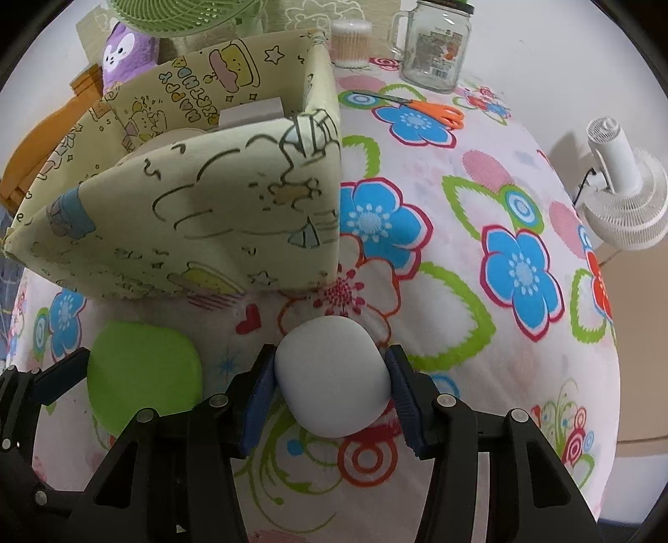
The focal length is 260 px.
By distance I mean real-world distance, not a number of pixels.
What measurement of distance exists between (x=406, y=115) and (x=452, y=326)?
211mm

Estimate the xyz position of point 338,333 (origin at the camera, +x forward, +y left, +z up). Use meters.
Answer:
(0.110, -0.003, -0.020)

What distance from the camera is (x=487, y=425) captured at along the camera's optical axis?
0.212 feet

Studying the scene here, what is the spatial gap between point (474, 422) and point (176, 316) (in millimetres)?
157

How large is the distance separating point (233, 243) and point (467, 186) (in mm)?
175

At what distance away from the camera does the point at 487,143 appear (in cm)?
19.7

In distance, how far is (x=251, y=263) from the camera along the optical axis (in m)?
0.102

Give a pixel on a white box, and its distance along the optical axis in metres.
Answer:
[250,111], 0.141 metres

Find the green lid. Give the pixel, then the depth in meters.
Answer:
(144,371), 0.102 meters

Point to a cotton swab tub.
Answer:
(350, 40)

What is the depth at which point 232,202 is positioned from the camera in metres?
0.068

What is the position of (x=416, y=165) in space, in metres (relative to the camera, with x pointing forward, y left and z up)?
(0.177, -0.066, 0.094)

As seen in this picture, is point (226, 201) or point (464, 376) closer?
point (226, 201)

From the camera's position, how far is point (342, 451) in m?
0.107

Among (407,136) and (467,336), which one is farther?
(407,136)

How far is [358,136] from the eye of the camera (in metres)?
0.192

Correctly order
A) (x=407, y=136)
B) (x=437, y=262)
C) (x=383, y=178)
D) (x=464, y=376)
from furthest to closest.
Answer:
(x=407, y=136)
(x=383, y=178)
(x=437, y=262)
(x=464, y=376)

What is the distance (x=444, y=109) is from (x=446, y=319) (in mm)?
246

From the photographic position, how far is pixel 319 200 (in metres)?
0.072

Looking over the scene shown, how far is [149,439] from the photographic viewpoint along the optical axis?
52 millimetres

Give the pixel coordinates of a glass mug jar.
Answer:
(434, 45)

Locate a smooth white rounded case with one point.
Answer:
(331, 378)

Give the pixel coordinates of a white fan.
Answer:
(622, 192)
